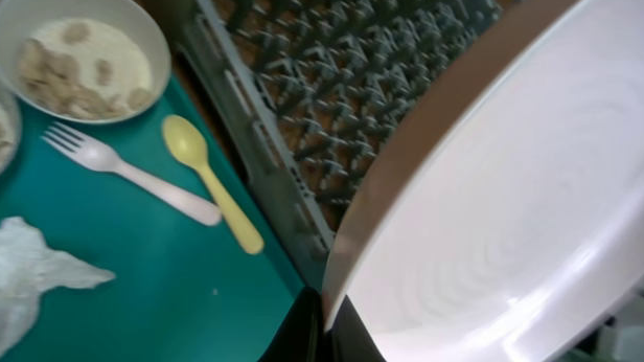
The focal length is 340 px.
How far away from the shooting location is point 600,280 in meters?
0.168

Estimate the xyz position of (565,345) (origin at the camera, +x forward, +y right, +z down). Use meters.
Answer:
(0.173, 0.125, 0.085)

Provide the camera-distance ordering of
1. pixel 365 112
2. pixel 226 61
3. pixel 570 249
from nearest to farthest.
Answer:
1. pixel 570 249
2. pixel 226 61
3. pixel 365 112

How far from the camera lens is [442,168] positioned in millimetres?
101

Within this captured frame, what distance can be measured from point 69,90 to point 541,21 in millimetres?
337

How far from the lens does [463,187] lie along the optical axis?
0.111 m

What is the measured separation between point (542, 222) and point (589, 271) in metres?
0.053

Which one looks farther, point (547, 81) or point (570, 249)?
point (570, 249)

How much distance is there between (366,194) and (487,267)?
100 millimetres

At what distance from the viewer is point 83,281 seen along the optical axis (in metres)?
0.262

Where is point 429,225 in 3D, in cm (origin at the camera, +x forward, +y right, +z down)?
(11.4, 3.6, 1.5)

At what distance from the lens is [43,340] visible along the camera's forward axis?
26.7 centimetres

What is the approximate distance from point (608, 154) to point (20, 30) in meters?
0.392

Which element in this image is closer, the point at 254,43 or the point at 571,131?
the point at 571,131

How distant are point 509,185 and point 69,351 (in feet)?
1.122

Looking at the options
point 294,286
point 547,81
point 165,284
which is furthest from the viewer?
point 294,286

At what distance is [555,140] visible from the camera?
115 mm

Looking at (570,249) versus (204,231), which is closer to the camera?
(570,249)

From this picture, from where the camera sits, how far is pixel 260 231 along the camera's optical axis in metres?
0.360

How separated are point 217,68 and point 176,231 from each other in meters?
0.157

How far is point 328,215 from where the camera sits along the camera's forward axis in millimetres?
393

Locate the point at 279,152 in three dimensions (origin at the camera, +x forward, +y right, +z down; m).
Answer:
(0.286, -0.036, -0.024)

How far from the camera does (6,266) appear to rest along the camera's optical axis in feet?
0.797
